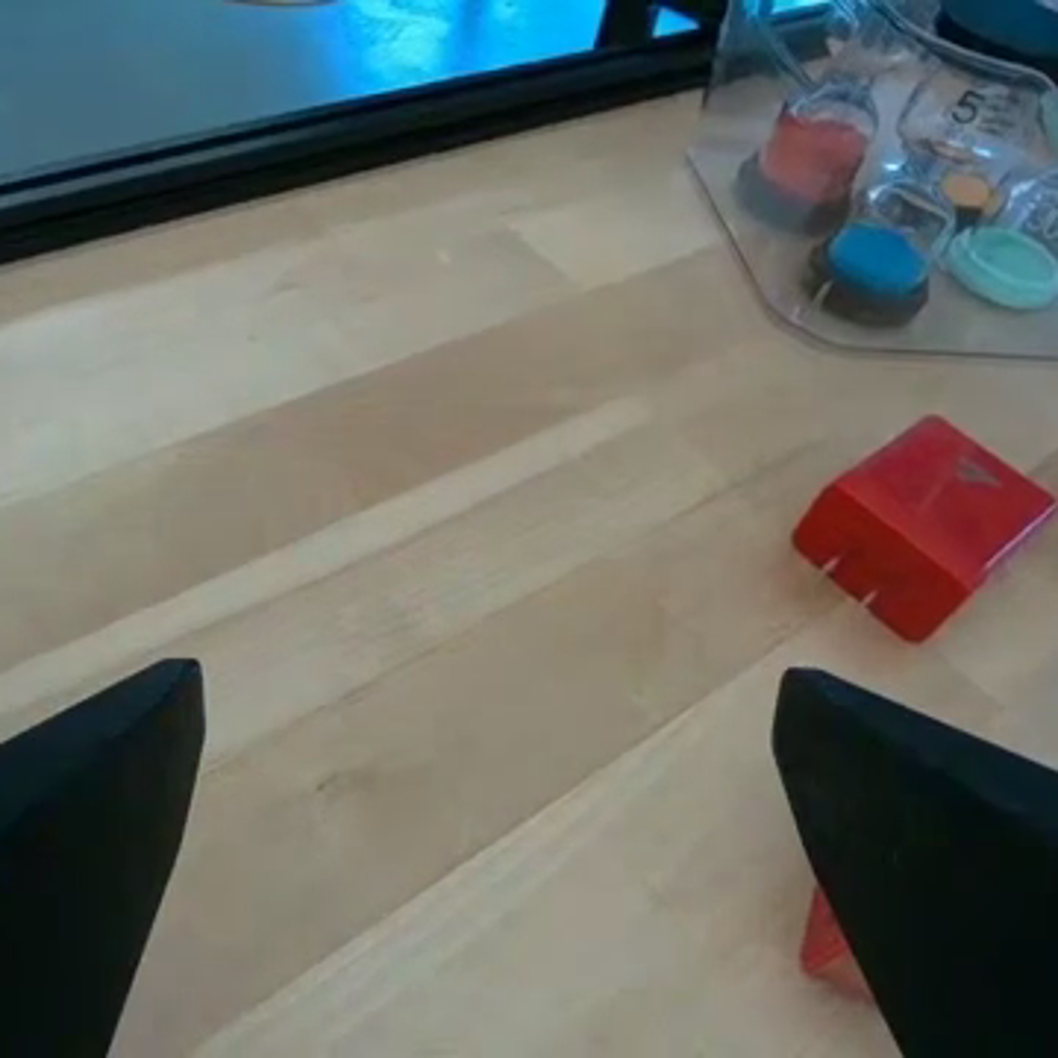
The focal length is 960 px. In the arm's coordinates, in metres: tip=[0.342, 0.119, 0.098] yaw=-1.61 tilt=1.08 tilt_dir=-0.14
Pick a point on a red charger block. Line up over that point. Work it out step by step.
Red charger block: pixel (921, 518)
Spot straight below the gripper: (351, 984)
Error right in the image ≈ 0.148 m
Error up in the image ≈ 0.117 m
Image right, in the arm's axes = (cos(yaw), sin(yaw)) = (cos(-1.61), sin(-1.61)) = (-0.039, -0.999)
Image up, in the arm's axes = (-sin(yaw), cos(yaw)) = (0.999, -0.039)
Move = error right * image right + error up * image up = 0.148 * (-0.039, -0.999) + 0.117 * (0.999, -0.039) = (0.111, -0.152) m
New position = tip + move = (0.342, 0.119) + (0.111, -0.152) = (0.453, -0.033) m
Length of the move = sqrt(0.111^2 + (-0.152)^2) = 0.188 m
Lined up before moving (within 0.02 m)? 0.188 >= 0.02, so no
